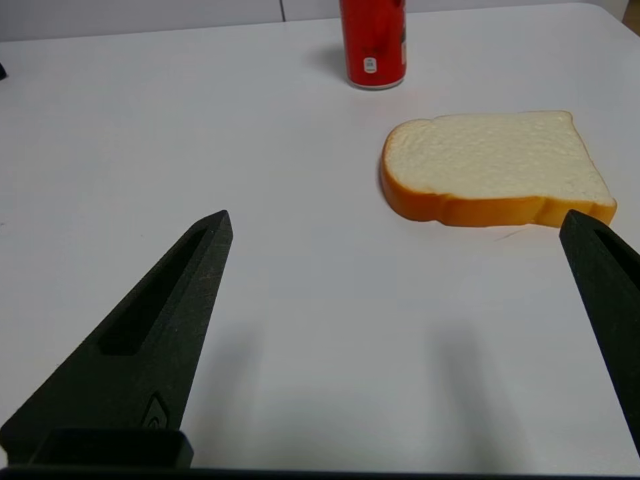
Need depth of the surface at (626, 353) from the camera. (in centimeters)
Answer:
The camera is 8.0 centimeters from the surface at (626, 353).
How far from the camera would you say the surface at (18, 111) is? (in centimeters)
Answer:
The surface at (18, 111) sits about 45.7 centimeters away.
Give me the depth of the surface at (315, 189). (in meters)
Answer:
Roughly 0.305 meters.
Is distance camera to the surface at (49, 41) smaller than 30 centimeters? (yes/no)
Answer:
no
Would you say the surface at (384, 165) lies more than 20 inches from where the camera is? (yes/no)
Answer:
no
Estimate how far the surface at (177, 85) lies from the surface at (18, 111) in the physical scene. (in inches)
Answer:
Straight line: 6.2 inches.
